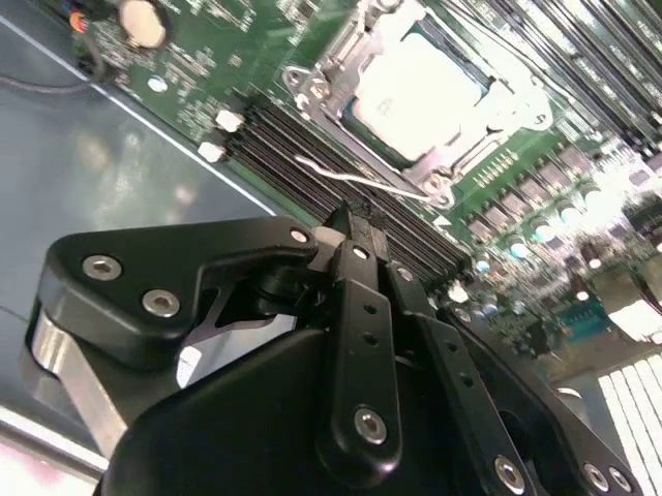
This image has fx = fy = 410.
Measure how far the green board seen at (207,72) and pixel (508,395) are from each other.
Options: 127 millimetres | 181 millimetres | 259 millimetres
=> 181 millimetres
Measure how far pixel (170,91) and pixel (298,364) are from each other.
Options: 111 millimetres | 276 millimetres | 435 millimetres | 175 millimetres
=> 175 millimetres
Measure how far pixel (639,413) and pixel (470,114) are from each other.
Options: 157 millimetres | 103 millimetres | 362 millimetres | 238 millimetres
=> 157 millimetres
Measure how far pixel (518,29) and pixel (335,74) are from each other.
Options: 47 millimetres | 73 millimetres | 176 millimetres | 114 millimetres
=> 73 millimetres
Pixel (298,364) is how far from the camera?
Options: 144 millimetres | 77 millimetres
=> 77 millimetres
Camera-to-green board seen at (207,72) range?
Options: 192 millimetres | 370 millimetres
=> 192 millimetres
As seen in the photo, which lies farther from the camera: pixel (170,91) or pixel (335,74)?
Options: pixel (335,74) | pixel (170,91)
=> pixel (170,91)
